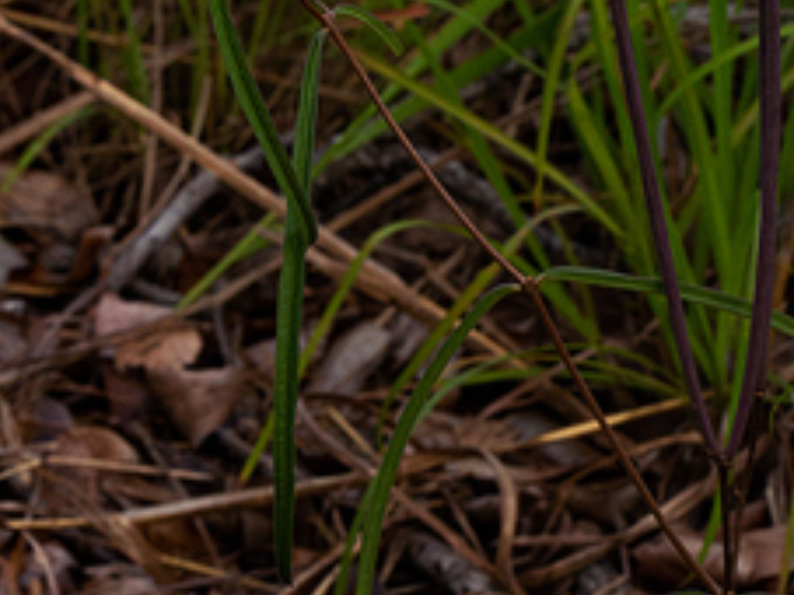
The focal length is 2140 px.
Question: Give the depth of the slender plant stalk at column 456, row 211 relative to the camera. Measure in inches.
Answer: Maybe 12.0 in.

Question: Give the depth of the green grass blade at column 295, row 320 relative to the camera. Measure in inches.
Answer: Maybe 12.1 in.

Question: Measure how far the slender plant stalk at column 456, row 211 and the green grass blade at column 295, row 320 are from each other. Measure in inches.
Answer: Somewhere around 1.1 in.

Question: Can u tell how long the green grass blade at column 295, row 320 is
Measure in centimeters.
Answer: Looks like 7.8 cm.

